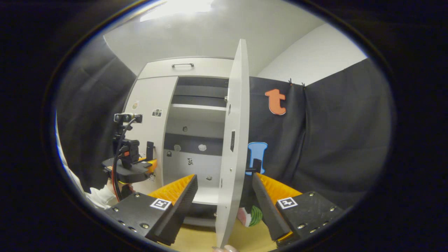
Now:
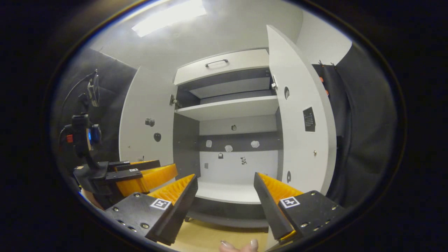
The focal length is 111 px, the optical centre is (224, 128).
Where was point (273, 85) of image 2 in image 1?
[225, 98]
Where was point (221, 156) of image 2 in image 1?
[169, 154]
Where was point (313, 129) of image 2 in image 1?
[232, 150]
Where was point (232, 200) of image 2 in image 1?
hidden
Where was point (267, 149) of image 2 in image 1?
[212, 154]
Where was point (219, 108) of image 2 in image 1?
[172, 110]
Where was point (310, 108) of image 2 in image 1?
[234, 132]
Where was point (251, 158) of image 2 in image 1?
[197, 160]
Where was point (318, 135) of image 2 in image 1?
[233, 156]
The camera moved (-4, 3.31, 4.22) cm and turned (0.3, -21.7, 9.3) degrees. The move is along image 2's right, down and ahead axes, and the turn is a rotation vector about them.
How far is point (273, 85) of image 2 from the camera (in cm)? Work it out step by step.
Match in image 1: (225, 98)
Lens distortion: too large to triangulate
Depth by eye ≈ 34.9 cm
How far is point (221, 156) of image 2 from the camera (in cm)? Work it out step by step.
Match in image 1: (169, 154)
Lens distortion: too large to triangulate
Depth by eye ≈ 68.2 cm
